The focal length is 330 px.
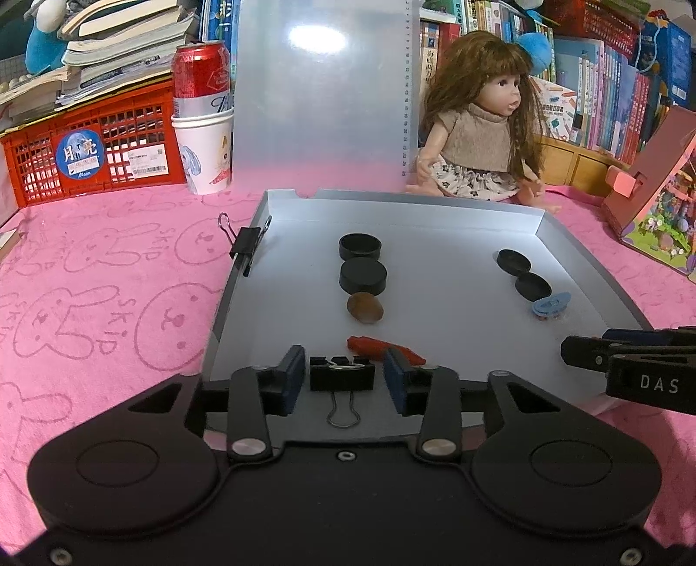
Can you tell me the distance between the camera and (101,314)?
0.192 metres

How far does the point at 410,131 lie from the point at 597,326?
0.298 m

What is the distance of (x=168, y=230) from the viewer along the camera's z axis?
0.289 meters

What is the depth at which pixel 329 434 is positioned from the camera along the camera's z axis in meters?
0.146

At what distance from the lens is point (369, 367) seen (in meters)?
0.162

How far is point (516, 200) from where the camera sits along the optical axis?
0.404 meters

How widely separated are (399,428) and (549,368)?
4.53 inches

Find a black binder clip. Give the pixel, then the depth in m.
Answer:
[342,373], 0.159 m

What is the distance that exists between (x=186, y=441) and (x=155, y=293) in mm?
196

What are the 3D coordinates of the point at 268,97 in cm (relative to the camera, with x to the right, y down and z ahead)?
(-9.3, -21.0, 33.9)

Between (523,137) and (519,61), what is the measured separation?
106 mm

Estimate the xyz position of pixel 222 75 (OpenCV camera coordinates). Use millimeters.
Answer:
(-135, -217, 286)

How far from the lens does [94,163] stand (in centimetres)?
35.2

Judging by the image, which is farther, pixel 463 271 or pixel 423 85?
pixel 423 85

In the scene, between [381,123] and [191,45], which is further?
[381,123]

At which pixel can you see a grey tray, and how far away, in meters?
[579,261], 0.259 meters

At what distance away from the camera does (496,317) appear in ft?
0.716

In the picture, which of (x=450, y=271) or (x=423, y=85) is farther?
(x=423, y=85)

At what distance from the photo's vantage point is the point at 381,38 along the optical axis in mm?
323
